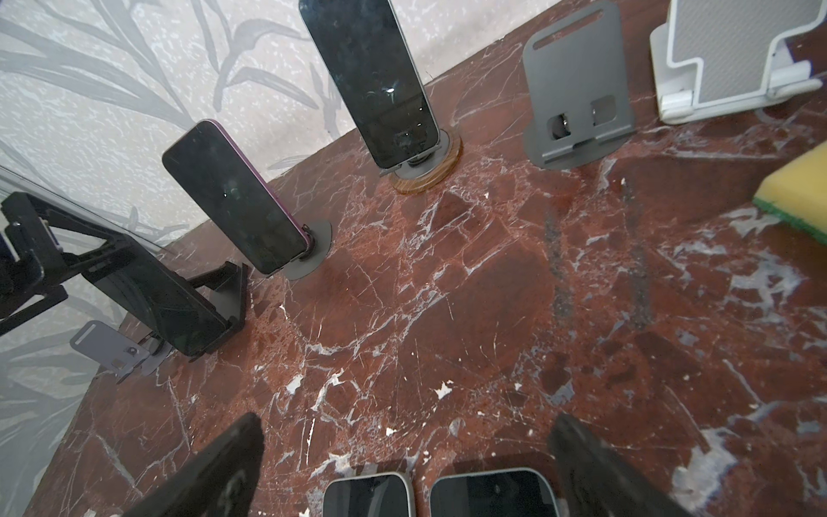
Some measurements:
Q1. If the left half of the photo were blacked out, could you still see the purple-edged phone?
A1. no

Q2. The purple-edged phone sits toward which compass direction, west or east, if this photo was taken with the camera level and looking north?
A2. west

